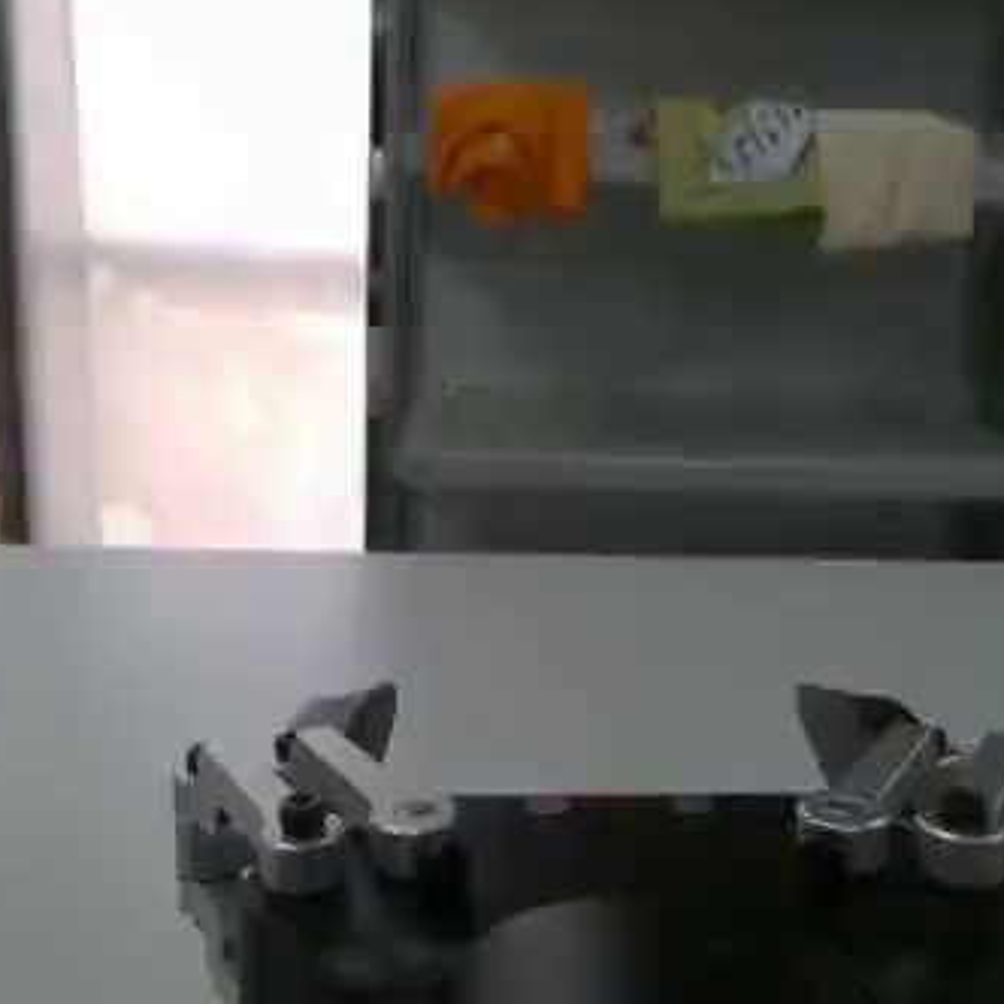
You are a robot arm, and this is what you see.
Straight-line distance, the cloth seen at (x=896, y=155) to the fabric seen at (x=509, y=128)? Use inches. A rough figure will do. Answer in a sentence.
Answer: Going straight from the cloth seen at (x=896, y=155) to the fabric seen at (x=509, y=128) covers 18 in.
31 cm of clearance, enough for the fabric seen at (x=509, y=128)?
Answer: Yes.
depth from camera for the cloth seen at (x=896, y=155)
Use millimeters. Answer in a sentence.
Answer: The cloth seen at (x=896, y=155) has a depth from the camera of 1162 mm.
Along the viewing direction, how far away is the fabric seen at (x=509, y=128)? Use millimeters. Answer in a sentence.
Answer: From where the picture was taken, the fabric seen at (x=509, y=128) is about 1109 mm away.
